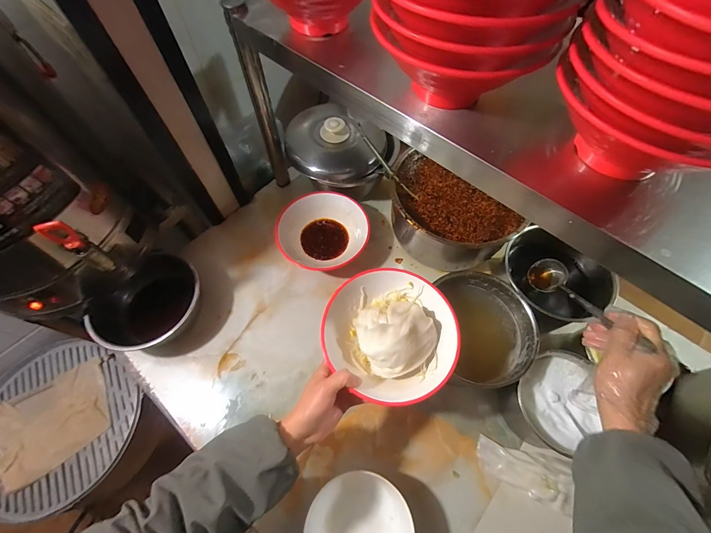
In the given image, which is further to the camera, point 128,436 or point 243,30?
point 128,436

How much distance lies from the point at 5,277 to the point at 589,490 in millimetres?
804

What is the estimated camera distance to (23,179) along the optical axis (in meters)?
0.398

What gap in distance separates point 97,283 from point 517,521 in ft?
2.703

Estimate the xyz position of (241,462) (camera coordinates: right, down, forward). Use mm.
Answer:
(-132, 228, 358)

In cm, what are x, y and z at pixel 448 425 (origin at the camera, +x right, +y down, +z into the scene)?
(16.9, 29.1, 56.3)

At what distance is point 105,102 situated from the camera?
0.600 m

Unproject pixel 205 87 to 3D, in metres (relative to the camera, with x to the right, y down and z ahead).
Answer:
(-0.403, -0.481, 0.829)

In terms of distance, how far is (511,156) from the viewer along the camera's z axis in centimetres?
41.9

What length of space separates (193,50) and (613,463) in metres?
1.060

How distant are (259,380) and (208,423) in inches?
4.51

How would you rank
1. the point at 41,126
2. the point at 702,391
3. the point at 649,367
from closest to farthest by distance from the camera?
the point at 649,367 < the point at 41,126 < the point at 702,391

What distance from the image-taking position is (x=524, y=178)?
0.402 m

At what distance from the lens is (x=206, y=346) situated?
637 millimetres

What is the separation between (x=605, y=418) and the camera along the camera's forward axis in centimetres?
35.3

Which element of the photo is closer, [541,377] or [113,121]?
[541,377]

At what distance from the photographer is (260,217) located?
31.36 inches

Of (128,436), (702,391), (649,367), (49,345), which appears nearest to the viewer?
(649,367)

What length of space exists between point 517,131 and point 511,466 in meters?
0.546

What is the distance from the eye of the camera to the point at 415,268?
2.363ft

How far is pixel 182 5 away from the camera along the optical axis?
0.655 metres

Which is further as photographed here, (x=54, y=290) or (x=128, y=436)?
(x=128, y=436)

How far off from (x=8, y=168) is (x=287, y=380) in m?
0.503
